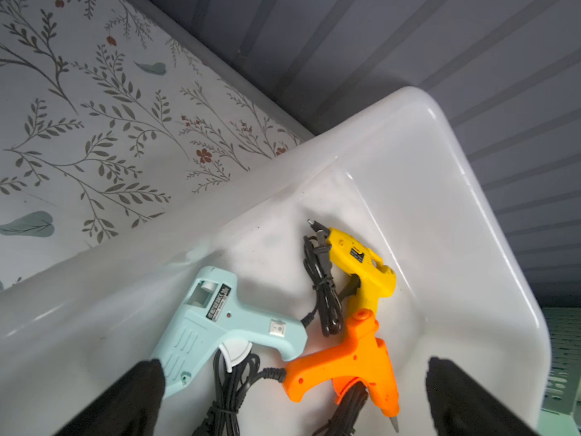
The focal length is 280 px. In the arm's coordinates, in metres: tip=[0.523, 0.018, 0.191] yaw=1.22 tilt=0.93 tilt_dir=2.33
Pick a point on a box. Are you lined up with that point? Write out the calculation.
Box: at (431, 149)
Going straight down, the gripper lands at: (192, 343)
Gap right in the picture: about 0.196 m
Gap up in the picture: about 0.169 m
Picture right, in the arm's axes = (cos(yaw), sin(yaw)) = (cos(1.22), sin(1.22)) = (0.344, 0.939)
Picture up, in the arm's axes = (-sin(yaw), cos(yaw)) = (-0.939, 0.344)
Move = gap right * picture right + gap up * picture up = 0.196 * (0.344, 0.939) + 0.169 * (-0.939, 0.344) = (-0.091, 0.242) m
New position = tip + move = (0.523, 0.018) + (-0.091, 0.242) = (0.432, 0.260) m
Length of the move = sqrt((-0.091)^2 + 0.242^2) = 0.259 m
Lined up (within 0.02 m)? 0.259 >= 0.02, so no
